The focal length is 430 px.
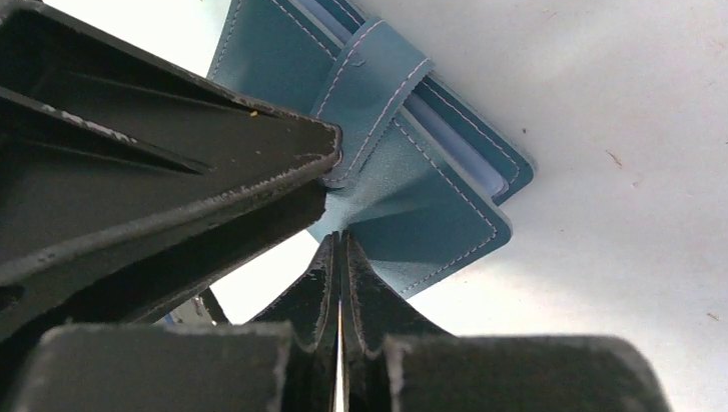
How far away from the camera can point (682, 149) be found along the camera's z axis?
0.102m

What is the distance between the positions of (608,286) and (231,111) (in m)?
0.115

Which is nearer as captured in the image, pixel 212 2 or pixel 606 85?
pixel 606 85

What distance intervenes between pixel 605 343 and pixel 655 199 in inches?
3.68

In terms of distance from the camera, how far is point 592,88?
0.347 feet

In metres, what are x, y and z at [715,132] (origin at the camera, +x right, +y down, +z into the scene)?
(0.077, -0.016, 0.097)

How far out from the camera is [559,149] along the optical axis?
11.6 centimetres

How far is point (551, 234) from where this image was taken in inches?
5.06

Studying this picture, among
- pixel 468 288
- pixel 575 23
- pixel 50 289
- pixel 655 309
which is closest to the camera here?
pixel 50 289

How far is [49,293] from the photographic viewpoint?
7.8 cm

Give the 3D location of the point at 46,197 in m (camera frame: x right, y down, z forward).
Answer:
(-0.066, -0.002, 0.086)

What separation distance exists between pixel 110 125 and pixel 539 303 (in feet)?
0.437

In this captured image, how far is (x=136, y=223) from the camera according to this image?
85mm

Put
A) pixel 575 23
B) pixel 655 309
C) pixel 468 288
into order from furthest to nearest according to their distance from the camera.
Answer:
pixel 468 288 > pixel 655 309 > pixel 575 23

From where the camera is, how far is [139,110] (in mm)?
101

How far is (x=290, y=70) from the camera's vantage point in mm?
128

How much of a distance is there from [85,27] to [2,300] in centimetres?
6.1

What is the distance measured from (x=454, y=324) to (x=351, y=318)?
0.097m

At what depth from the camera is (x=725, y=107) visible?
0.094m

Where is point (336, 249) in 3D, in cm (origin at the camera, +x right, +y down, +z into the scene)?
(-0.8, 1.3, 12.7)

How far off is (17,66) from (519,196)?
5.13 inches

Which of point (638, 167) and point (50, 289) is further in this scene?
point (638, 167)

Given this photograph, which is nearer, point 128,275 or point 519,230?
point 128,275
